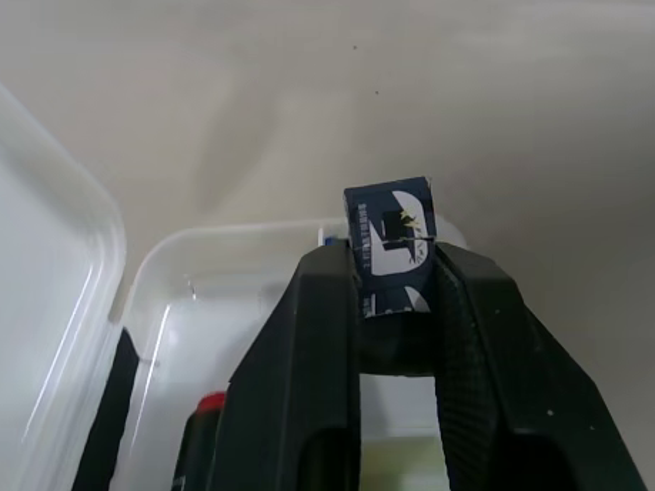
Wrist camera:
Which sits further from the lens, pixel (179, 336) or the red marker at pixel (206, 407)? pixel (179, 336)
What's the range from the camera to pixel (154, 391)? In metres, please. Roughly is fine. 0.15 metres
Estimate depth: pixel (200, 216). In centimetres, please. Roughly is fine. 19 centimetres
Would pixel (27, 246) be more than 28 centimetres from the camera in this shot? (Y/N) N
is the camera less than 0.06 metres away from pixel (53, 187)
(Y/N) N
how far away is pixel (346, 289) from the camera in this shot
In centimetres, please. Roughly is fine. 8 centimetres
